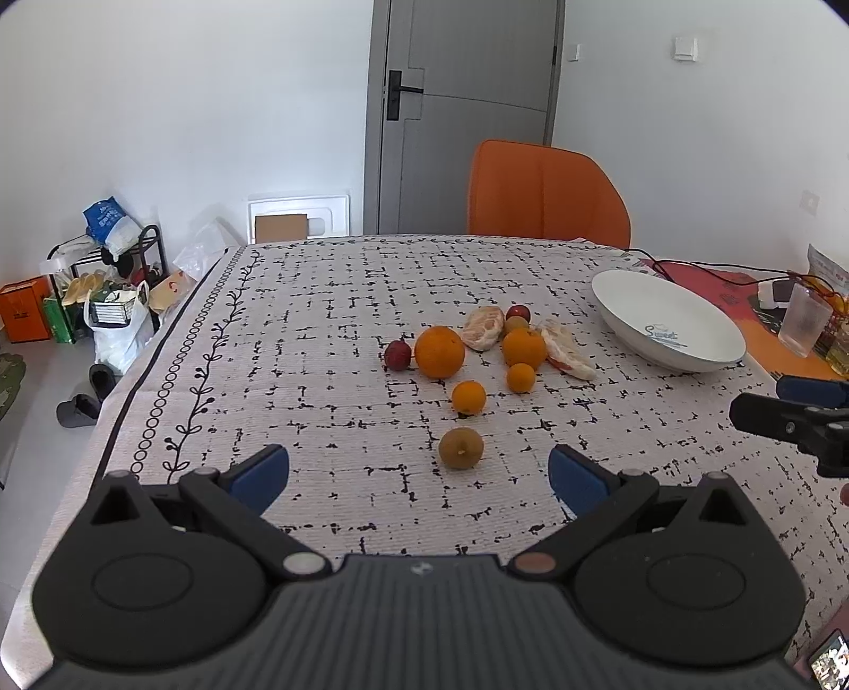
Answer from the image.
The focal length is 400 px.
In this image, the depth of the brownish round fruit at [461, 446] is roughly 23.3 cm.
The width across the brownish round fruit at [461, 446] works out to 2.8 cm.
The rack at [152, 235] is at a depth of 150.4 cm.
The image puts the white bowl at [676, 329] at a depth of 41.3 cm.
